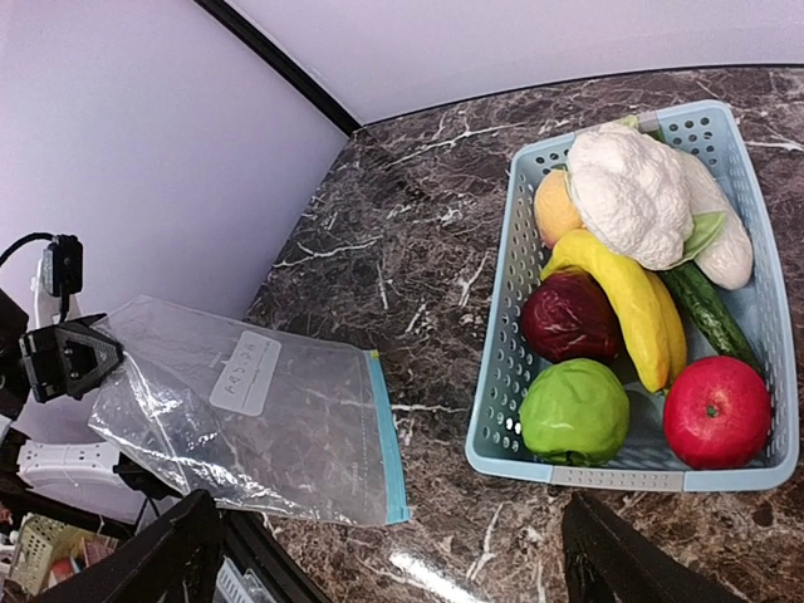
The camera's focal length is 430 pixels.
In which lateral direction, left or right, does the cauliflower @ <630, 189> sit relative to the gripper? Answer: Right
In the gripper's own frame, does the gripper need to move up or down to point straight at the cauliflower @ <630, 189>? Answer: Up
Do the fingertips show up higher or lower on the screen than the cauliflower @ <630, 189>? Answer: Lower
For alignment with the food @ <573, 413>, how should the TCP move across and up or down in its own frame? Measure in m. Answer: Right 0.113 m / down 0.081 m
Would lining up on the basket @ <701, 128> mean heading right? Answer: Yes
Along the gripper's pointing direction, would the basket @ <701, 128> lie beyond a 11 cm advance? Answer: Yes
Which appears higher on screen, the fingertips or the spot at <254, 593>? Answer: The fingertips
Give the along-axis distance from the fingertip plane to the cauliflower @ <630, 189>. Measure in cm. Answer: 17.8 cm
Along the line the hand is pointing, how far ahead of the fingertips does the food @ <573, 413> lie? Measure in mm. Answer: 130 mm
